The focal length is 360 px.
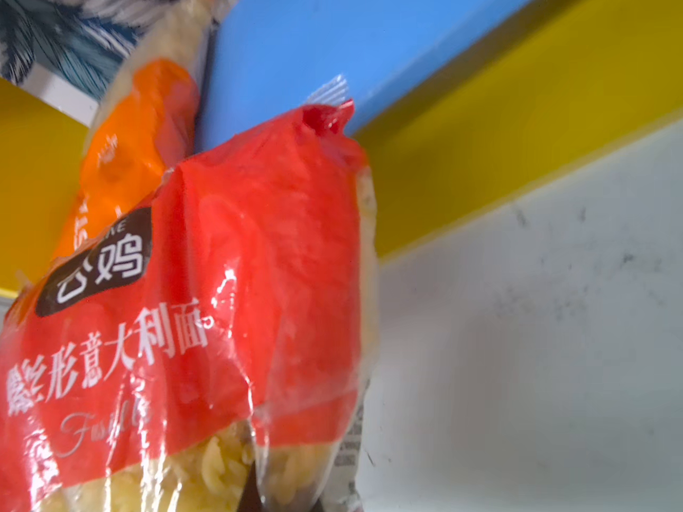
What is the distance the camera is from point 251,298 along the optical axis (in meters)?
0.077

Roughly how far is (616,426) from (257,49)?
11.86 inches

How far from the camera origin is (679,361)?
0.669 feet

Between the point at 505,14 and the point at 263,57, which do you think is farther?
the point at 263,57

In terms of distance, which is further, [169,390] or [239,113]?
[239,113]

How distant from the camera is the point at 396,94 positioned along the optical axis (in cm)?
17.6

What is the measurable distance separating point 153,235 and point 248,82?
19.1 cm

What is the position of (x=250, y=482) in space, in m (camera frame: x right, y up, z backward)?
(-0.021, -0.048, -0.076)

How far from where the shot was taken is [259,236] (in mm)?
79

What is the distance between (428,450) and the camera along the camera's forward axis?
0.247 m

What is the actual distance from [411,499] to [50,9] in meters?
0.630

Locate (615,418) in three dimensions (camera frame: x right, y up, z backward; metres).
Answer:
(0.138, -0.079, -0.208)

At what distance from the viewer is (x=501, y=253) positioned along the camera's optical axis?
0.265m

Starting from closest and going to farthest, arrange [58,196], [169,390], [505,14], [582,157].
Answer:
[169,390]
[505,14]
[582,157]
[58,196]

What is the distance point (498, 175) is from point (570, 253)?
6.4 centimetres

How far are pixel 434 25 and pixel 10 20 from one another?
54.9cm

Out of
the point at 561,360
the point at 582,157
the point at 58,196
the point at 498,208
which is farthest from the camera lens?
the point at 58,196

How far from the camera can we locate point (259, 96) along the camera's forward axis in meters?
0.233

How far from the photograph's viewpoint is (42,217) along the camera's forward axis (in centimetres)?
27.7

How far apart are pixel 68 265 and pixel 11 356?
2.9 centimetres

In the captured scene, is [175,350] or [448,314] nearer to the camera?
[175,350]

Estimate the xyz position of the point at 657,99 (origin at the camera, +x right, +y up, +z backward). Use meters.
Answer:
(0.172, 0.080, -0.235)

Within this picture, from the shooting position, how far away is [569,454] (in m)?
0.212
